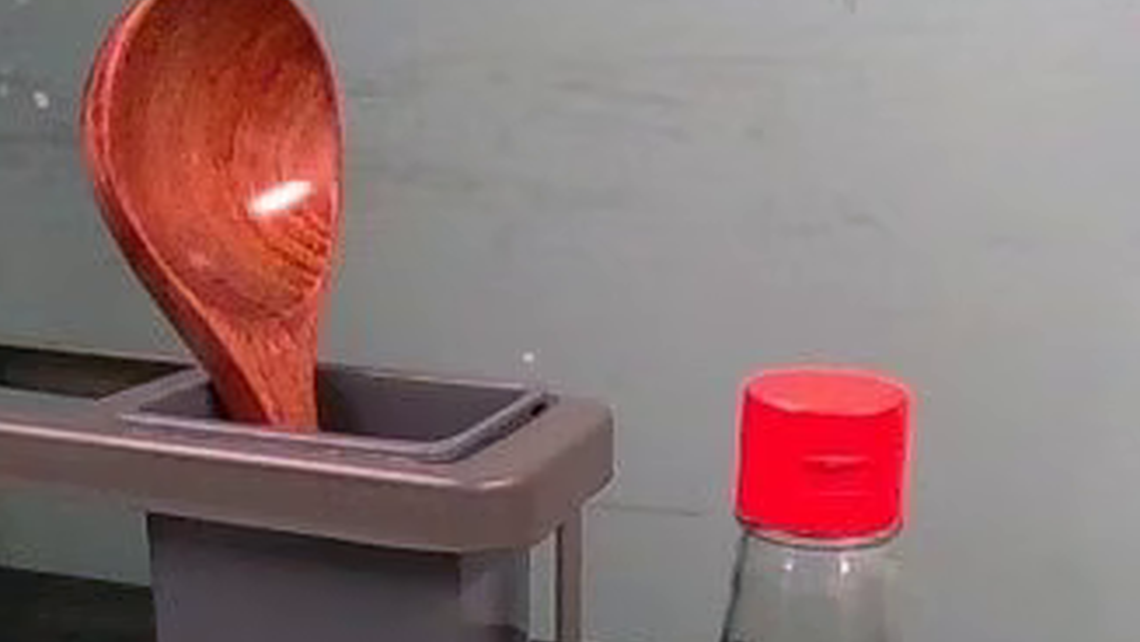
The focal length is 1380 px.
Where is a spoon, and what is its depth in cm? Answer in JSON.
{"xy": [214, 102], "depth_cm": 26.0}
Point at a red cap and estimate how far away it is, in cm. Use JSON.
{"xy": [817, 427], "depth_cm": 21.9}
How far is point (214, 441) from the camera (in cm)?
22.3
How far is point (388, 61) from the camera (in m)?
0.80
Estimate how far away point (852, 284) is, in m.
0.78
